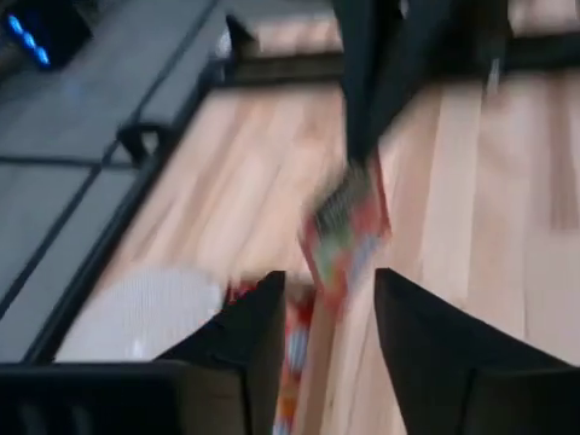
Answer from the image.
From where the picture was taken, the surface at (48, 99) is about 276 cm away.
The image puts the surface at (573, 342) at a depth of 29 cm.
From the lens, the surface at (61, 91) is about 279 cm away.
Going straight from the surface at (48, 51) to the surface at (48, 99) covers 44 cm.
